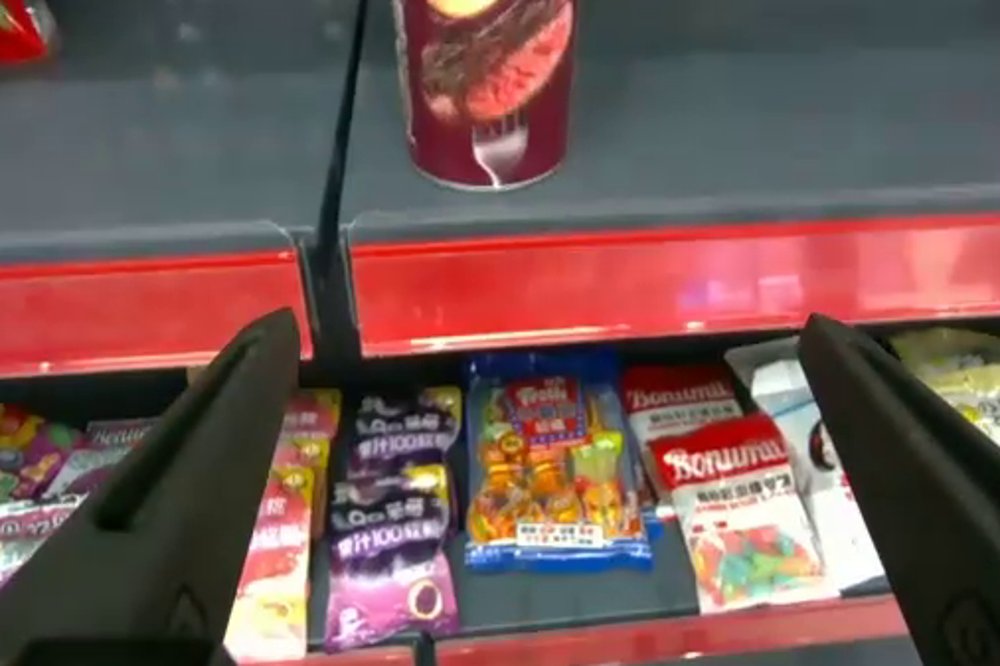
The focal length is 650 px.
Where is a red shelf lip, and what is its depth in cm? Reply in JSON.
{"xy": [665, 273], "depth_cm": 23.1}
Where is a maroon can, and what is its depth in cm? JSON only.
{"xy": [483, 85], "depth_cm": 21.7}
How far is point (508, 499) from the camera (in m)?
0.57
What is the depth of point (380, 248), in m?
0.22
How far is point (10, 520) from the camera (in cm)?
57.0
